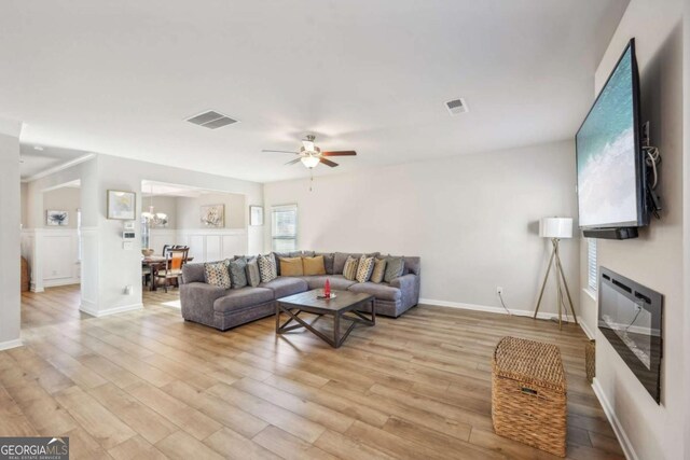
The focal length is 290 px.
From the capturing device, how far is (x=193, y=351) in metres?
3.29

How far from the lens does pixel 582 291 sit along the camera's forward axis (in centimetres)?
401

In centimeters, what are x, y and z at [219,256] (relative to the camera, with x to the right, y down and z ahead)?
(-384, 83, 898)

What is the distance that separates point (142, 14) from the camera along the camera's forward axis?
1.73 meters

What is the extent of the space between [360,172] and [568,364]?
4479 mm

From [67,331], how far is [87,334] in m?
0.41

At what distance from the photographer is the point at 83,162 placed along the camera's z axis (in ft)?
16.4

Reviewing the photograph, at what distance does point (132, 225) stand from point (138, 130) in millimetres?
2073

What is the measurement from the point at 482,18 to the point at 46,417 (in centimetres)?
401

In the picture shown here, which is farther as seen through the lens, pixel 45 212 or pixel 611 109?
pixel 45 212

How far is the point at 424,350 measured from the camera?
327 centimetres

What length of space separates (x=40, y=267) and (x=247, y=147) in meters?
6.25

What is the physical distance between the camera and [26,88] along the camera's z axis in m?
2.60

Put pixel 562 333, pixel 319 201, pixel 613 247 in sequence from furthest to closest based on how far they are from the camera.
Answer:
pixel 319 201 → pixel 562 333 → pixel 613 247

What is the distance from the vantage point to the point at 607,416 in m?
2.09

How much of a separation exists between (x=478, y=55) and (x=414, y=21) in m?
0.65

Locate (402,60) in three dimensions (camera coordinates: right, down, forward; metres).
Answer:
(0.44, -1.28, 2.22)

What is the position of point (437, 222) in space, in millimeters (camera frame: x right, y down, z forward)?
(1649, -135, 5250)

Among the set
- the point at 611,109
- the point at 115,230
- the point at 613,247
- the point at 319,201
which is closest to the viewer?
the point at 611,109

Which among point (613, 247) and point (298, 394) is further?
point (298, 394)

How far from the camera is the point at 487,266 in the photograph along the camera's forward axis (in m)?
4.80

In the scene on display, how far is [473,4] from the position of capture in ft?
5.49

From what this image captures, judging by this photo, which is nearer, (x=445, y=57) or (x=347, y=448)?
(x=347, y=448)
